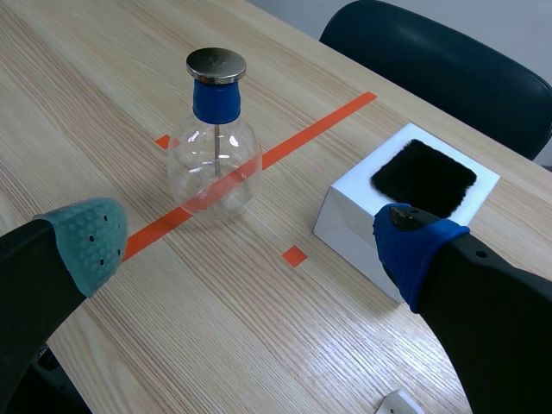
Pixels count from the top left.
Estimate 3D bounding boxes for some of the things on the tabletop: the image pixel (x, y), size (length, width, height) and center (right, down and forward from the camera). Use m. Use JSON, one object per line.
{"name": "clear glass bottle", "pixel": [215, 161], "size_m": [0.076, 0.072, 0.155], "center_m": [-0.057, -0.049, 0.310]}
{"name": "white box", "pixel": [348, 209], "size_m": [0.159, 0.111, 0.084], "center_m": [0.135, -0.003, 0.351]}

